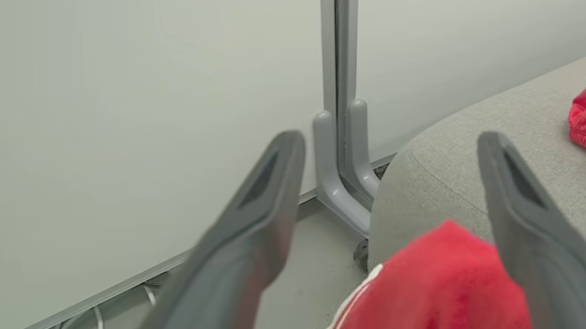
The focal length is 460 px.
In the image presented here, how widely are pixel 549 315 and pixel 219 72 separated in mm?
651

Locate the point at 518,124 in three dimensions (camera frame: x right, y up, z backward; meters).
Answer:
(0.272, 0.047, -0.514)

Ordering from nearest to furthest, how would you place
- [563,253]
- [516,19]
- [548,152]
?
[563,253], [548,152], [516,19]

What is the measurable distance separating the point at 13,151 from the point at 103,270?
0.23 meters

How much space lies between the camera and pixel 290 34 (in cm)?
70.3

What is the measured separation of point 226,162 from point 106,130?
0.18m

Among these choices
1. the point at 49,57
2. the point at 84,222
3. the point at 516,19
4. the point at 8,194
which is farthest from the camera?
the point at 516,19

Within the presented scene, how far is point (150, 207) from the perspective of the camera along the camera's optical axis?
736 mm

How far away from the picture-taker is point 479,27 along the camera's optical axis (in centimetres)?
89.5

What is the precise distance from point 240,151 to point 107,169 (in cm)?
18.6

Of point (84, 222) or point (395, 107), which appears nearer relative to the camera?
point (84, 222)

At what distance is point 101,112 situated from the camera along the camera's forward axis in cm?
63.0

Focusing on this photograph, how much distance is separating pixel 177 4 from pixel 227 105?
0.17 meters

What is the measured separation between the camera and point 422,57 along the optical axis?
865 millimetres

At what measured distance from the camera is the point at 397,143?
96.2 cm

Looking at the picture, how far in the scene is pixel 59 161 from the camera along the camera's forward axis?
0.64 metres

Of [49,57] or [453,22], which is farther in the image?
[453,22]

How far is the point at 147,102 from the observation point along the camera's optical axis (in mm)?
653

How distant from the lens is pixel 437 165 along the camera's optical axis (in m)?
0.51

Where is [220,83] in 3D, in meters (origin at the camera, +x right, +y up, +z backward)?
(-0.100, 0.117, -0.690)

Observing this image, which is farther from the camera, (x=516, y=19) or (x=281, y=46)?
(x=516, y=19)

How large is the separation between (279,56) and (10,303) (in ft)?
1.58

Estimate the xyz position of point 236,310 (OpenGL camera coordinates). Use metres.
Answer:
(-0.008, -0.021, -0.074)
